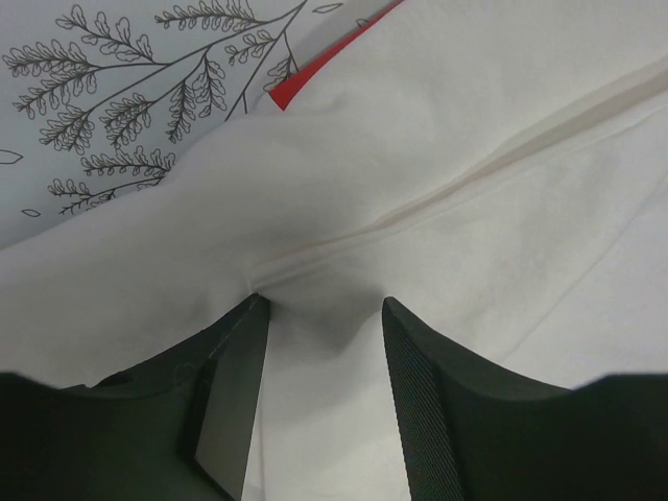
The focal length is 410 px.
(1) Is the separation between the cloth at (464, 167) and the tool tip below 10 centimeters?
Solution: yes
